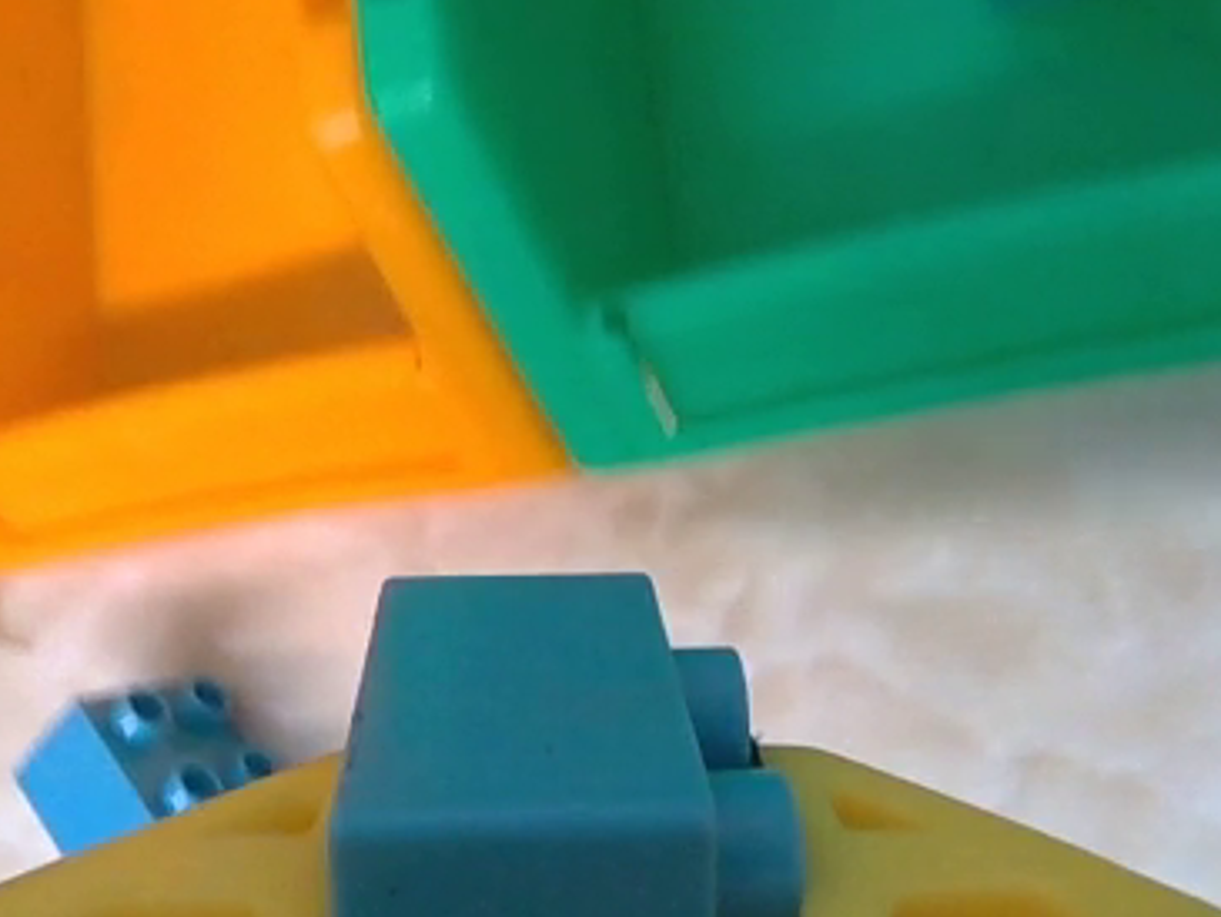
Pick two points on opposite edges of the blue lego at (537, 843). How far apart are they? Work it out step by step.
Physical span ≈ 2.5 cm
Endpoints: (329, 843), (804, 843)
Span in pixels = 804 - 329 = 475 px
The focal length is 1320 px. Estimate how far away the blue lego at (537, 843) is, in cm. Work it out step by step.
Depth = focal length * physical span / span in pixels = 1320 * 2.5 / 475 = 6.9 cm
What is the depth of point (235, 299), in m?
0.248
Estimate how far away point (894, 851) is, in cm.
7.4
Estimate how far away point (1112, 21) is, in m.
0.190
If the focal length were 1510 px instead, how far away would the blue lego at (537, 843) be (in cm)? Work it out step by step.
Depth = focal length * physical span / span in pixels = 1510 * 2.5 / 475 = 7.9 cm
